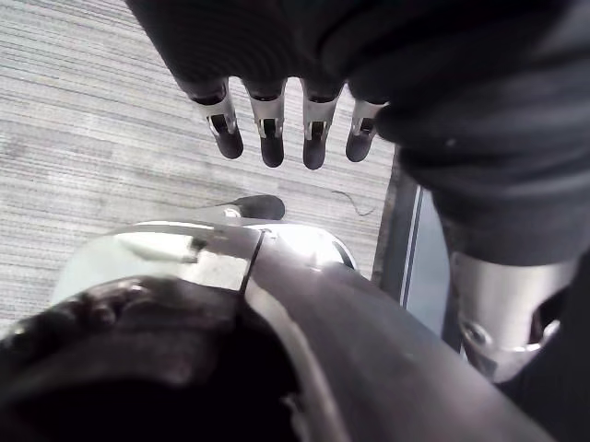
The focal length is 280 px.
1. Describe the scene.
A robotic hand with dark-tipped metallic fingers reaches in from the top of the view. Below it is a shiny, pale rounded object with dark and silvery parts in front, partly blurred. The background is a grey surface with fine streaks, with a dark-edged panel at the right.
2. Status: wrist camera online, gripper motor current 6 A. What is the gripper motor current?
The gripper motor current is 6 A.
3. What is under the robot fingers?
A grey streaked surface
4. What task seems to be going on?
A robotic hand seems to be hovering near a shiny, pale object, perhaps about to handle it.
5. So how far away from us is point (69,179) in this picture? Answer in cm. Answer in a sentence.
The camera is 49.5cm from point (69,179).
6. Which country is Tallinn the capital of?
Estonia
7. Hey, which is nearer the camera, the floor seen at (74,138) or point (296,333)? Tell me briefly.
Closer: point (296,333)
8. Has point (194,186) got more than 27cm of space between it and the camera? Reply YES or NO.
YES
